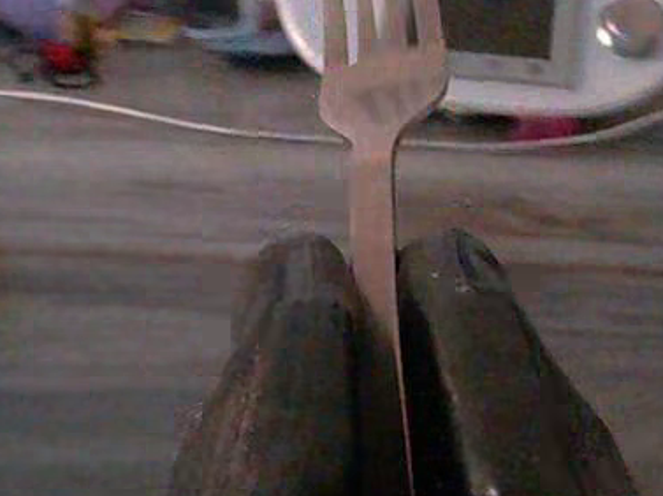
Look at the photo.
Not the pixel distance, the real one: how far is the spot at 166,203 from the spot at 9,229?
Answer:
Approximately 7.2 centimetres.
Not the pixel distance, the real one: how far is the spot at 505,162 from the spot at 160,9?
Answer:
Approximately 38.9 centimetres.
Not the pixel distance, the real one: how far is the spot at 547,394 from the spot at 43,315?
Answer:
Approximately 22.6 centimetres.
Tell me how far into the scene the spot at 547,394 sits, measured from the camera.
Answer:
It's about 6.5 centimetres away.
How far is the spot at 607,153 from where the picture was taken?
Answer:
43.3 centimetres, roughly.
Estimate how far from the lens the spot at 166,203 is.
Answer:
Somewhere near 34.5 centimetres.
